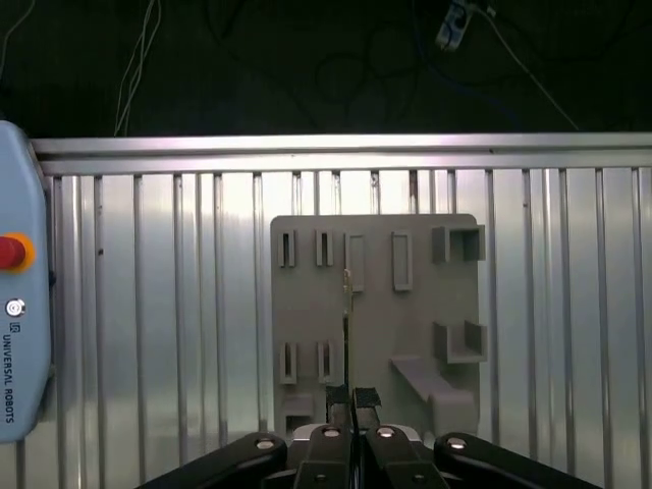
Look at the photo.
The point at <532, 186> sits 0.419 m from the camera.
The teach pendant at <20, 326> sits 0.363 m from the camera.
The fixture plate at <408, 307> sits 0.403 m from the camera.
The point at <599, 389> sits 0.417 m from the camera.
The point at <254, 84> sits 1.226 m from the camera.
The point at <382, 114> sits 1.238 m from the camera.
